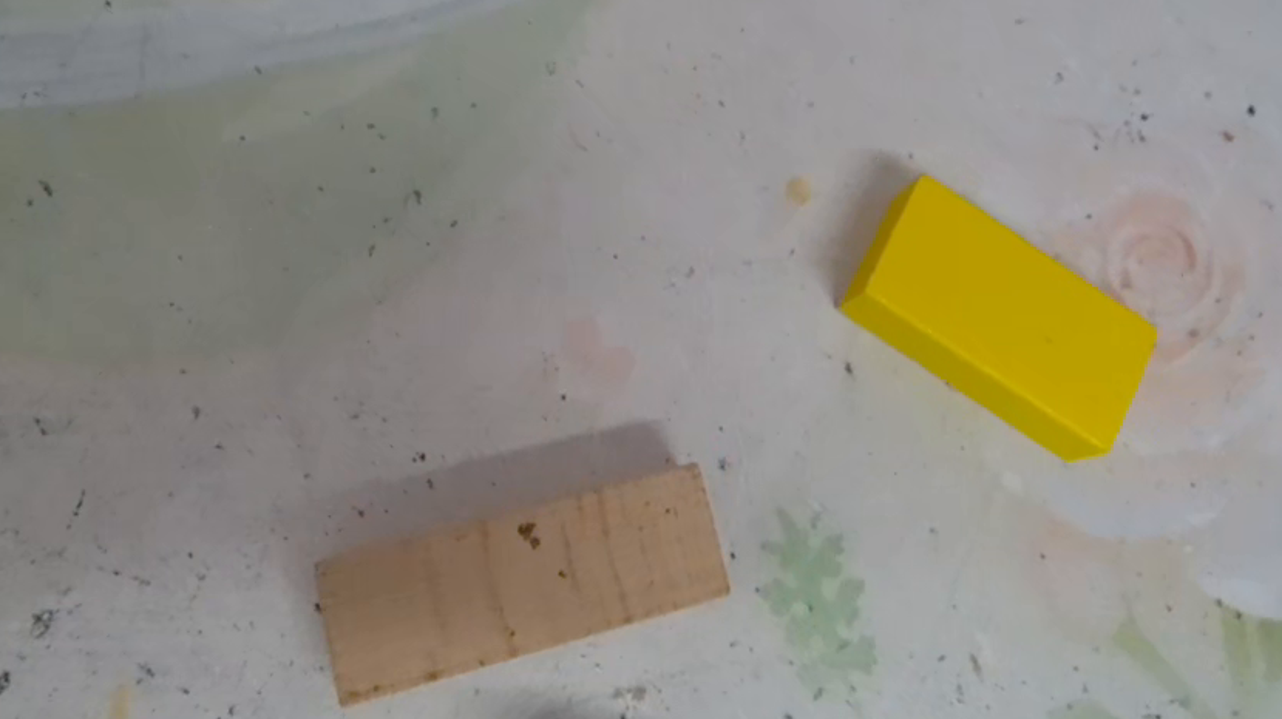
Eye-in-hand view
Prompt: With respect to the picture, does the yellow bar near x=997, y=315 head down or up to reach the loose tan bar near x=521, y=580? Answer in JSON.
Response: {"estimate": "down"}

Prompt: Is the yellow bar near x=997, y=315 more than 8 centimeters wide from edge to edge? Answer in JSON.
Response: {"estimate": false}

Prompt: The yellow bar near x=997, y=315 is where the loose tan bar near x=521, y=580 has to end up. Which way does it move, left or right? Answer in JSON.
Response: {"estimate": "right"}

